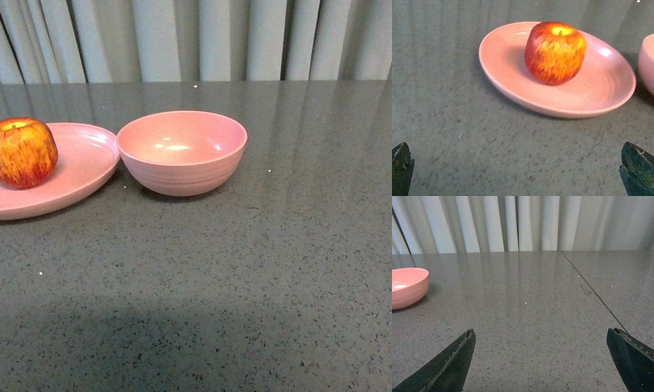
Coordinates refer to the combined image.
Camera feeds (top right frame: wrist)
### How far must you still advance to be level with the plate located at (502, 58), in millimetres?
240 mm.

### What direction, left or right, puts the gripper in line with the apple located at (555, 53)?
Right.

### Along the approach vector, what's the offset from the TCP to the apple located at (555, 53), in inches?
7.0 in.

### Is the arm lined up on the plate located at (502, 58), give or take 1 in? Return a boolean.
False

